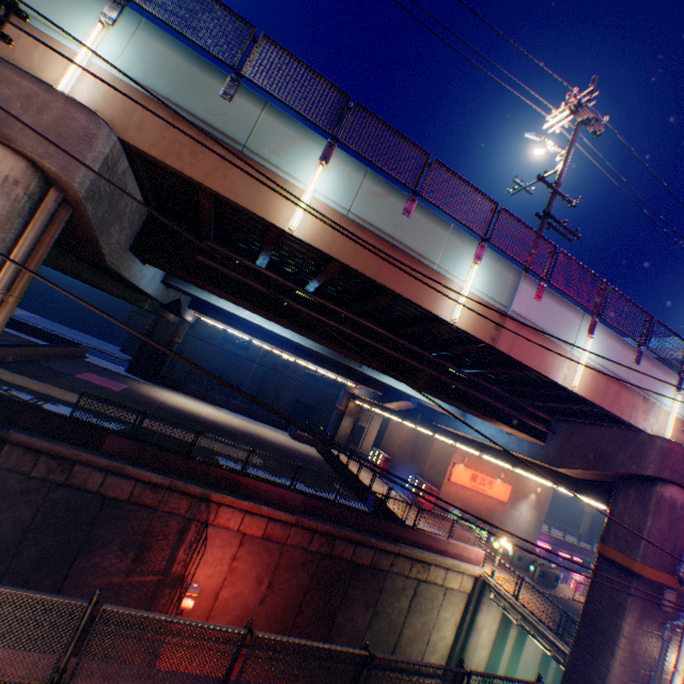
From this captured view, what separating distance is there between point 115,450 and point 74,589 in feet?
18.1

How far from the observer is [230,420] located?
31.5 m

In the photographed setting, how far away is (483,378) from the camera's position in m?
14.2

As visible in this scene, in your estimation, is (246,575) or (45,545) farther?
(246,575)

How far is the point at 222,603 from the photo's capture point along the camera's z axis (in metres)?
15.5

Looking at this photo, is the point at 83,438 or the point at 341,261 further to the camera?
the point at 83,438

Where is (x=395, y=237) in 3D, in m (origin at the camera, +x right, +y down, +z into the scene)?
(1.43, -2.75, 9.04)

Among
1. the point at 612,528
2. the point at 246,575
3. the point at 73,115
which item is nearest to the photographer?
the point at 73,115

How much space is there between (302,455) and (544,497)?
2330cm

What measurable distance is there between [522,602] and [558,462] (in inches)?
355

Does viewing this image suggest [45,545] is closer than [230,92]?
No

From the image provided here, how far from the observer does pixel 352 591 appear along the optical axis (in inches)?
688

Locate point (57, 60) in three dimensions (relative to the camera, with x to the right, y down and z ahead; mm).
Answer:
(-5582, -5520, 6703)

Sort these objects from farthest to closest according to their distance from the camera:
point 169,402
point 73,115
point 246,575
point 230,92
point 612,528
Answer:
point 169,402 > point 246,575 > point 612,528 > point 230,92 > point 73,115

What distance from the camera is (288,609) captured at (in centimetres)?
1641

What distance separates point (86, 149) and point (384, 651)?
2410 cm

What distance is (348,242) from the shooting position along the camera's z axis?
8641mm

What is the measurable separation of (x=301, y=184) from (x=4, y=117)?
5336 millimetres

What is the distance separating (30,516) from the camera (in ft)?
43.4

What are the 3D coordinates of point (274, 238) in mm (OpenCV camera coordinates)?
(-1756, -2669, 8852)

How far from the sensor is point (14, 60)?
6488 millimetres

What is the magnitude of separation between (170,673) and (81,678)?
1258 mm

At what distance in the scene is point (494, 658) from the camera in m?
19.7
